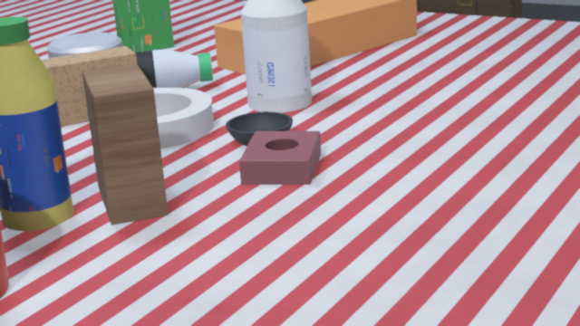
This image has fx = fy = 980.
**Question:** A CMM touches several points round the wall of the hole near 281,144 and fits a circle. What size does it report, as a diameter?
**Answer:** 2.8 centimetres

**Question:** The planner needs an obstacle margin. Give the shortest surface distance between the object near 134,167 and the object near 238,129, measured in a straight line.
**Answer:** 9.1 centimetres

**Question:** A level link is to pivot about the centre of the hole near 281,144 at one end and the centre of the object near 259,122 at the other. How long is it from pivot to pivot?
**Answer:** 7.7 centimetres

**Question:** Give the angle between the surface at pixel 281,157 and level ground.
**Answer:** 2 degrees

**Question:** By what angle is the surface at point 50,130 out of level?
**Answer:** 90 degrees

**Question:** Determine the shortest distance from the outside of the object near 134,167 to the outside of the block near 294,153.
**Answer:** 6.5 centimetres

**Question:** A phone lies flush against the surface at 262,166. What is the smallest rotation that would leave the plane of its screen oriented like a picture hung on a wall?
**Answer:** 1 degree

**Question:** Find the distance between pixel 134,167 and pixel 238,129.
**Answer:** 19.2 centimetres

